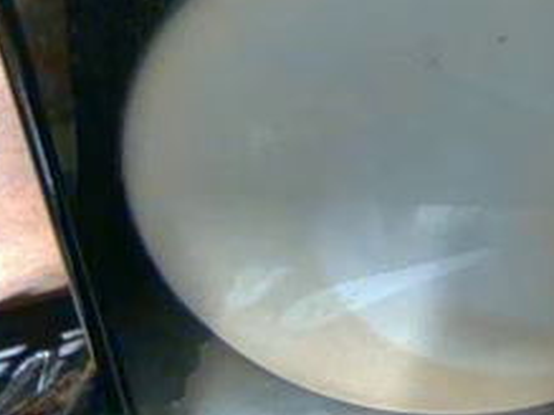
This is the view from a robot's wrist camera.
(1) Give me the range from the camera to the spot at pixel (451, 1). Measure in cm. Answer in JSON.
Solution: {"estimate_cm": 6.6}
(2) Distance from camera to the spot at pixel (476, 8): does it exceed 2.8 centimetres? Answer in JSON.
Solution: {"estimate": true}
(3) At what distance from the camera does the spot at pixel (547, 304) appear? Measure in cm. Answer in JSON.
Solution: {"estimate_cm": 8.0}
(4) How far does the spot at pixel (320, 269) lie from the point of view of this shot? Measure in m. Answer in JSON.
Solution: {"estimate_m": 0.083}
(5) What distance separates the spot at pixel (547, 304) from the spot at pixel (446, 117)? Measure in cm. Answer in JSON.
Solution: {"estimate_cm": 2.3}
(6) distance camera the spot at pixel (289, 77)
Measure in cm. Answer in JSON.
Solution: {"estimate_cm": 7.2}
